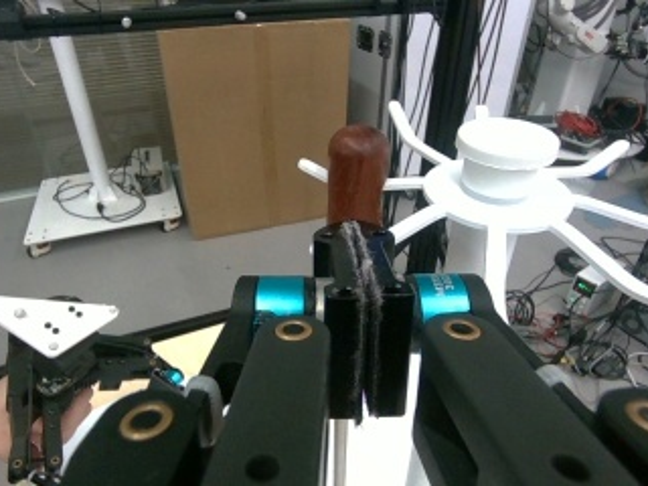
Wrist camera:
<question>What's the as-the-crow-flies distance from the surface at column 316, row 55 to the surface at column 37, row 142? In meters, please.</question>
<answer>~1.56 m</answer>
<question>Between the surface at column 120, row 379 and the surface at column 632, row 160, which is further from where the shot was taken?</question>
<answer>the surface at column 632, row 160</answer>
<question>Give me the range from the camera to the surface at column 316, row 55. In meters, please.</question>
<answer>~1.75 m</answer>
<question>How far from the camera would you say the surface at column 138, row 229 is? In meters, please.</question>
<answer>~2.02 m</answer>
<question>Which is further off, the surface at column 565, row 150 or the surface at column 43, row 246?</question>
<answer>the surface at column 565, row 150</answer>
